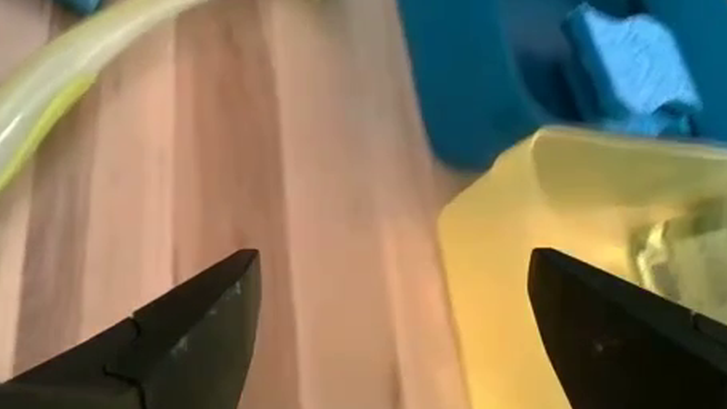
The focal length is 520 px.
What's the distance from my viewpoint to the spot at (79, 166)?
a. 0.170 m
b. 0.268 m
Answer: a
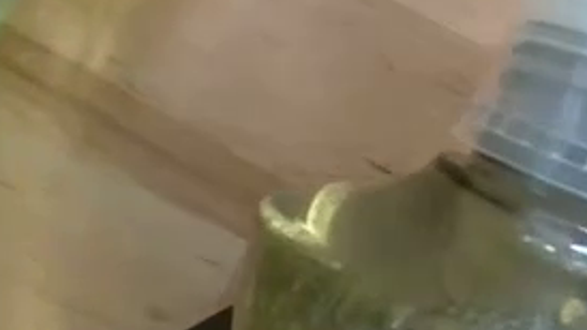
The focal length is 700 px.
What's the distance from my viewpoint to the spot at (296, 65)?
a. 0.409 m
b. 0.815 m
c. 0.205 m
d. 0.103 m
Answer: d
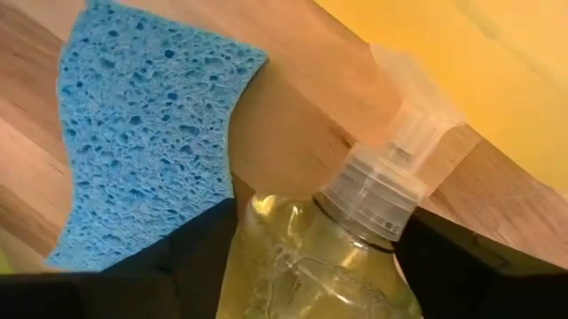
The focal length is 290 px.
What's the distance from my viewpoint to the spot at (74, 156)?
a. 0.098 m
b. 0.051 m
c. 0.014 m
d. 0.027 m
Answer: a
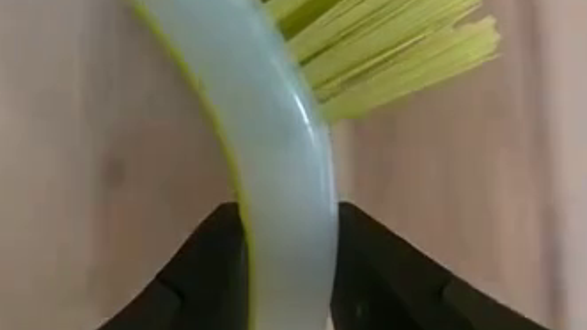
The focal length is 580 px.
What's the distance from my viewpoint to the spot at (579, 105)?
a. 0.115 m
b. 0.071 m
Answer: a
